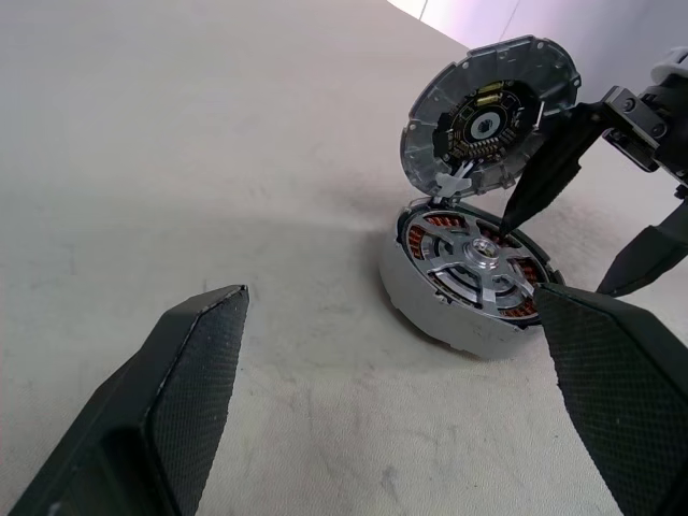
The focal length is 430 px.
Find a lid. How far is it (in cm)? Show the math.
Pixel: (492, 106)
Opposite edges: (426, 192), (543, 38)
Size in pixels = √((543 - 426)² + (192 - 38)²) = 193 px
Real size ≈ 8.3 cm
Distance from the camera = focal length × real size / size in pixels = 430 × 8.3 / 193 = 18.5 cm
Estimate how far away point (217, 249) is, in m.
0.21
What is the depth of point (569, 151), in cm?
20.3
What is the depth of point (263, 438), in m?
0.15
